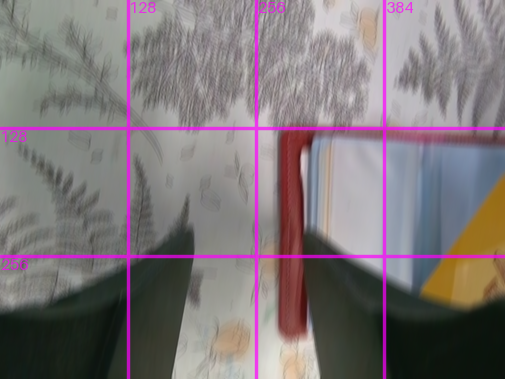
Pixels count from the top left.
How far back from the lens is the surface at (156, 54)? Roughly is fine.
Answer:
15 cm
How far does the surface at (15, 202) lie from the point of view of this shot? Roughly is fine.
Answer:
13 cm
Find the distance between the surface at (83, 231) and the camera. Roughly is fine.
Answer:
14 cm
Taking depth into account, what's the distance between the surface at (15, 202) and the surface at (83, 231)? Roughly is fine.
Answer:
3 cm
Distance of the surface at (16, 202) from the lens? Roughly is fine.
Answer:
13 cm
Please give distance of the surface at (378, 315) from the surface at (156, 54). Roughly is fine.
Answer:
13 cm
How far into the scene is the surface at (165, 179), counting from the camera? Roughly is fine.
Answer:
15 cm
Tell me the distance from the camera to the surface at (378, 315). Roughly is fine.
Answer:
6 cm
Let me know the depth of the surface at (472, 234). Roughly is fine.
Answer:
16 cm
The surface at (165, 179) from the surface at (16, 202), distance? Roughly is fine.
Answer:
6 cm
